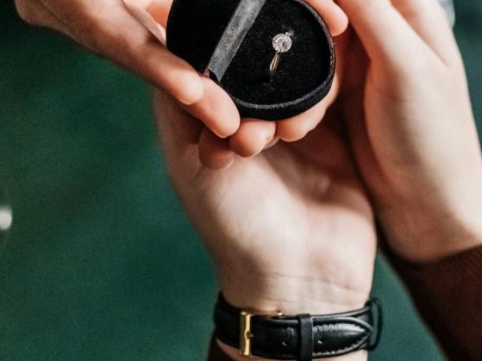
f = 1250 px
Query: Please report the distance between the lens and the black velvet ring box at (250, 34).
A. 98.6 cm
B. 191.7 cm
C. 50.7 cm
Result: C.
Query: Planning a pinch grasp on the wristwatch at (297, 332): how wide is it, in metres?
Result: 0.019 m
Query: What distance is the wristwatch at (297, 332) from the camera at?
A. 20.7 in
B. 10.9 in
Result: A.
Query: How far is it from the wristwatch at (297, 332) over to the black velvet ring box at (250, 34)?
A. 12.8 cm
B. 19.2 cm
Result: A.
